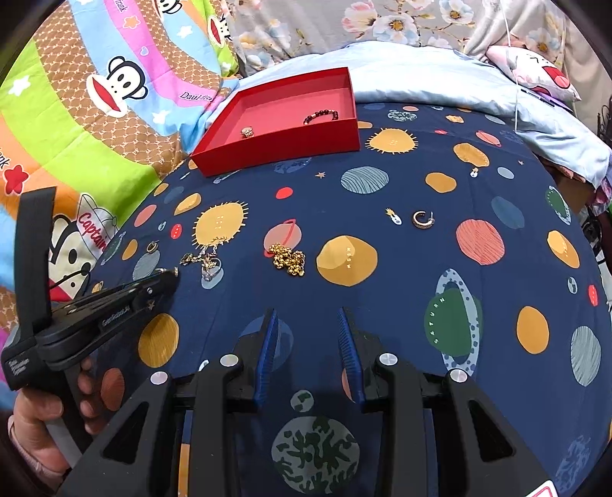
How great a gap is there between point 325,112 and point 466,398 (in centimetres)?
40.4

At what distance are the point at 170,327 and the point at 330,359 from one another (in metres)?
0.140

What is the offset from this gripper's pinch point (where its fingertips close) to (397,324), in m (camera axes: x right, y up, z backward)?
(0.055, -0.006, -0.008)

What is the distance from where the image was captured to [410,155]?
0.800 ft

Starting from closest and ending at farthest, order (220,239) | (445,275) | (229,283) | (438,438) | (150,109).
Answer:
(438,438)
(445,275)
(229,283)
(220,239)
(150,109)

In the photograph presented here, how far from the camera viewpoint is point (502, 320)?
114 millimetres

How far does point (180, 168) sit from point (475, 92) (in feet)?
2.127

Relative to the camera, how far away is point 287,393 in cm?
12.7

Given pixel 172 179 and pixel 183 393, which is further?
pixel 172 179

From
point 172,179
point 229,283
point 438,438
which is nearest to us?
point 438,438

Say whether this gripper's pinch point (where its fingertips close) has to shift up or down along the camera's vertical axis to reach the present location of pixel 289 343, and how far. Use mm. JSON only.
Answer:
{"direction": "down", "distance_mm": 20}

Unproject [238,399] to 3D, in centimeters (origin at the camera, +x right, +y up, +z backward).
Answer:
(-2.2, -4.5, -6.3)

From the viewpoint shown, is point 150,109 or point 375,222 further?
point 150,109

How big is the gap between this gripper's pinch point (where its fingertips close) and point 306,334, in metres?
0.024

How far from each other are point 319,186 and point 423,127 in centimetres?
20.8

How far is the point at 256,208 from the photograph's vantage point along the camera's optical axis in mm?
244

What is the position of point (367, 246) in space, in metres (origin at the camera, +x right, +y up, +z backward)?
(0.047, 0.008, -0.180)

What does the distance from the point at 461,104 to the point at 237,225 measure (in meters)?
0.472

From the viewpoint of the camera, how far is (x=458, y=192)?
0.193 metres

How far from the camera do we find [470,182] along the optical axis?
198mm

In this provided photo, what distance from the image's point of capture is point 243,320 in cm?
16.7

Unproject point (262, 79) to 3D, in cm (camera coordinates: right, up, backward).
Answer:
(-17.0, 68.1, -71.1)

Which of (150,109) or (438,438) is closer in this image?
(438,438)

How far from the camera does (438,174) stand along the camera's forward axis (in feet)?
0.700

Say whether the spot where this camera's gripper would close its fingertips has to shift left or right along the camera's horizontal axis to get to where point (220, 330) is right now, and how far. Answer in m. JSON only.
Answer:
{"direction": "left", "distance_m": 0.067}

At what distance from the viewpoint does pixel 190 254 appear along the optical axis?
8.81 inches

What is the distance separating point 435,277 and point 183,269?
225 mm
